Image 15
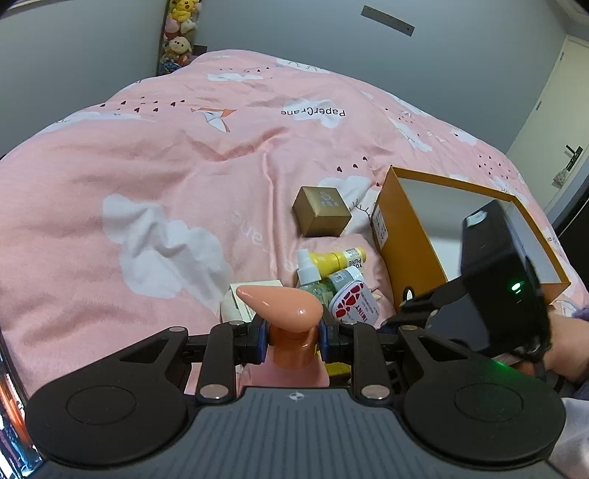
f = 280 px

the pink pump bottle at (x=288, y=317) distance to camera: 0.112 metres
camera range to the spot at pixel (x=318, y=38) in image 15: 1.651 metres
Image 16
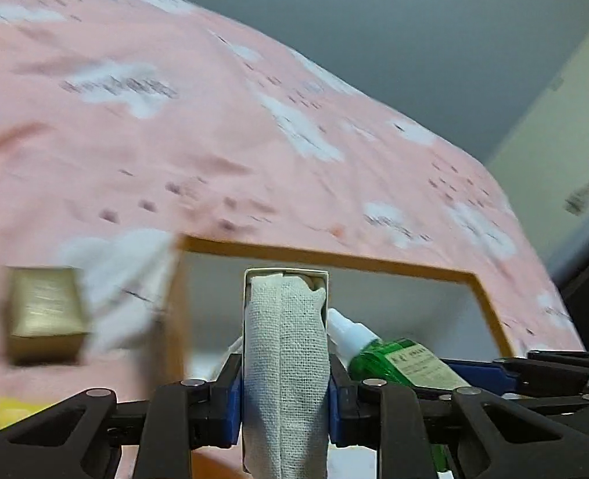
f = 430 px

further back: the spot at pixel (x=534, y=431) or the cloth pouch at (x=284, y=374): the cloth pouch at (x=284, y=374)
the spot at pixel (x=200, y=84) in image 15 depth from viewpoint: 0.614 metres
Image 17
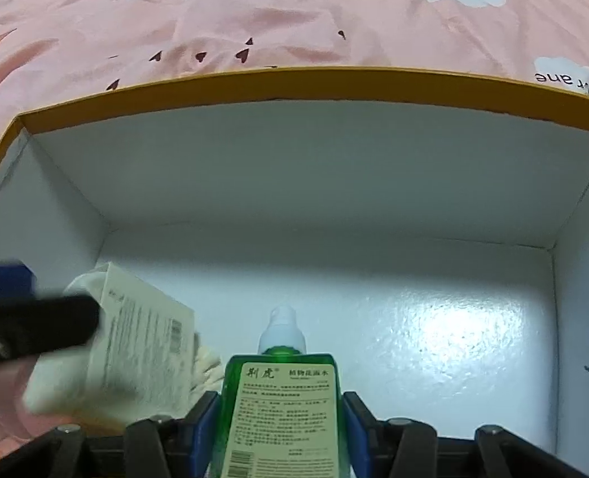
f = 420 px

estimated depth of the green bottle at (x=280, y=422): 0.115 metres
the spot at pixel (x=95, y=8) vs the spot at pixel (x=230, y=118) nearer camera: the spot at pixel (x=230, y=118)
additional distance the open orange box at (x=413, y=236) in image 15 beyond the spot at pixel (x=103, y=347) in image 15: 0.182 metres
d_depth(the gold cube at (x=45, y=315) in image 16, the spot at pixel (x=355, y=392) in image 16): 0.144 metres
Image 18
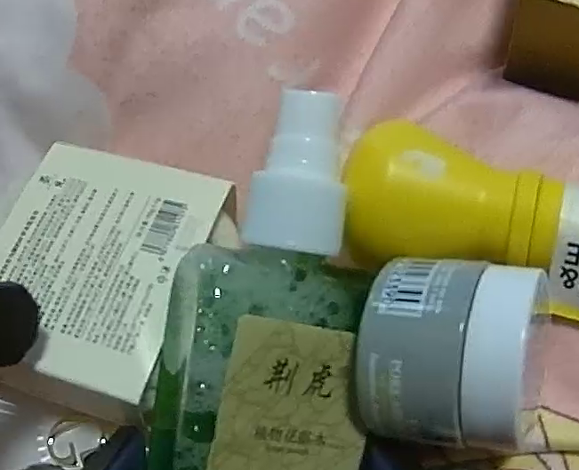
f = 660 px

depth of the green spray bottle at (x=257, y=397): 0.133 metres
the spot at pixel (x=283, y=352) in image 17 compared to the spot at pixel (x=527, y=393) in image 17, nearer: the spot at pixel (x=283, y=352) in image 17
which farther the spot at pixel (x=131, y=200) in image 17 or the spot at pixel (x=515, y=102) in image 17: the spot at pixel (x=131, y=200) in image 17
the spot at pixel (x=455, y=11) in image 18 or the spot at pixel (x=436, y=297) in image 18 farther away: the spot at pixel (x=455, y=11) in image 18
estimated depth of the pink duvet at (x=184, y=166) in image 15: 0.317 metres
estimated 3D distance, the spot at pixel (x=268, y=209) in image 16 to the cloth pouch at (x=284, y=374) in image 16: 0.435 metres
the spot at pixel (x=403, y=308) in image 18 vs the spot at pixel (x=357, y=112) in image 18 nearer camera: the spot at pixel (x=403, y=308) in image 18
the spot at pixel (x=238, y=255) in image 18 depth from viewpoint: 0.141 metres
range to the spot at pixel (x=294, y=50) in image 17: 0.338 metres
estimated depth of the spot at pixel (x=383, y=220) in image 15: 0.400 metres
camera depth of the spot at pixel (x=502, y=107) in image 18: 0.184 metres
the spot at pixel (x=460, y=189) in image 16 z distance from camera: 1.099 metres
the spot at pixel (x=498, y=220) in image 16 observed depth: 1.074 metres
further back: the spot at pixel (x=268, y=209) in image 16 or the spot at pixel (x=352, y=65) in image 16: the spot at pixel (x=352, y=65) in image 16
